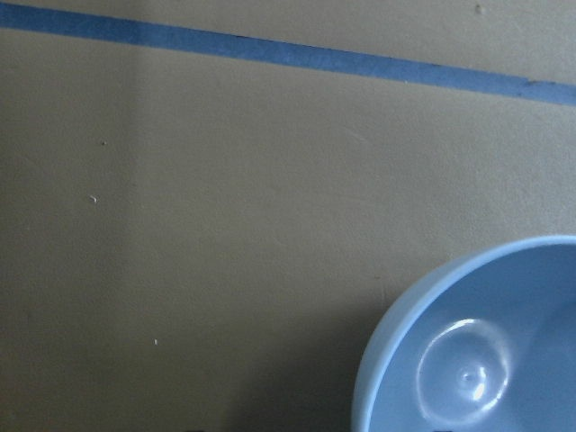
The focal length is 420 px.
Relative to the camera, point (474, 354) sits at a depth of 7.1in.
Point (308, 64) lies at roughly 7.1in from the camera.
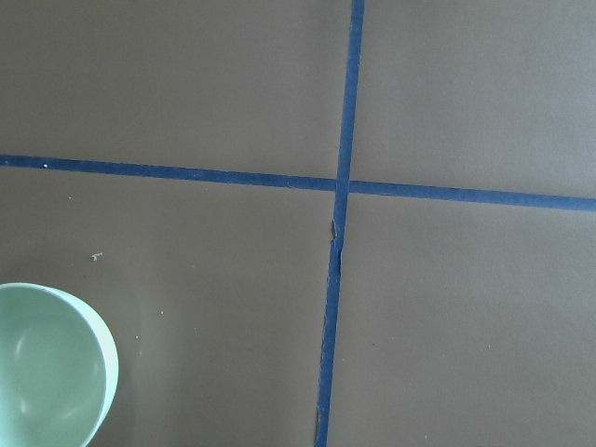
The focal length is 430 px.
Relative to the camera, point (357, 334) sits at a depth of 13.7in.
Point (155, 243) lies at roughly 14.2in from the camera.
